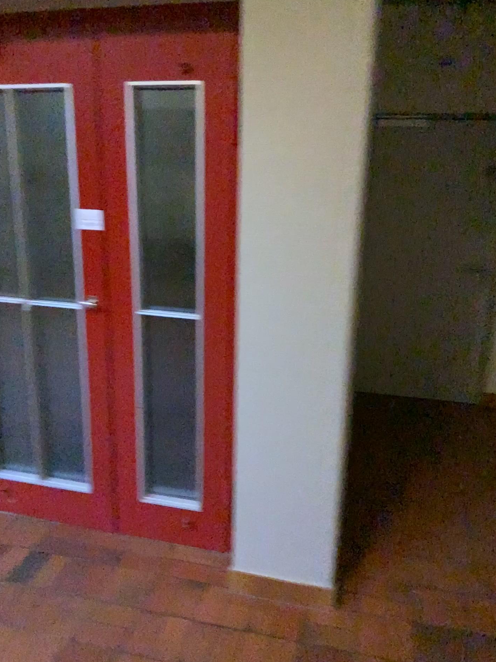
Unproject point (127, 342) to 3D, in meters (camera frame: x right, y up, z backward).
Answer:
(-0.51, -0.05, -2.36)

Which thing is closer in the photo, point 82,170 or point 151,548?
point 82,170

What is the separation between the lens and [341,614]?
218cm

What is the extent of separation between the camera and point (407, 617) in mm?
2182

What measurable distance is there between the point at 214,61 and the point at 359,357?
112 inches

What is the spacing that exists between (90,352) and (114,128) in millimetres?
928

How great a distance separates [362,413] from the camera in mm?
4065

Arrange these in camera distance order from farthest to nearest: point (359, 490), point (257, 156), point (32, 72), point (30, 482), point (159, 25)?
point (359, 490) → point (30, 482) → point (32, 72) → point (159, 25) → point (257, 156)

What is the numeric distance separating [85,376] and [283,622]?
1.27 metres

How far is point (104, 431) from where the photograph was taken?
2.51 meters

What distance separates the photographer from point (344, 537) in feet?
8.63

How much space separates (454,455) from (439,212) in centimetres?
168

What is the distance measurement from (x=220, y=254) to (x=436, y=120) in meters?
2.51

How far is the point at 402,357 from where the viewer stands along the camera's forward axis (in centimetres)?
431

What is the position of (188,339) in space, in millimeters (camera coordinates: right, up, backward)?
(-246, -35, -2324)

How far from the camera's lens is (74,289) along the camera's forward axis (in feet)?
7.73

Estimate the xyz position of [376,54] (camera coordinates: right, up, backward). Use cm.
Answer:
(86, 187, -377)

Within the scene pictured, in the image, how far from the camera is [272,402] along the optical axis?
2.07m

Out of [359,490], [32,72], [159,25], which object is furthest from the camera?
[359,490]

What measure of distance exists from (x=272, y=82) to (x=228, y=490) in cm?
149

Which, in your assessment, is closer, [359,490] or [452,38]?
[359,490]

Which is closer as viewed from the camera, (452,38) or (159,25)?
(159,25)

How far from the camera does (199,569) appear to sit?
2388mm
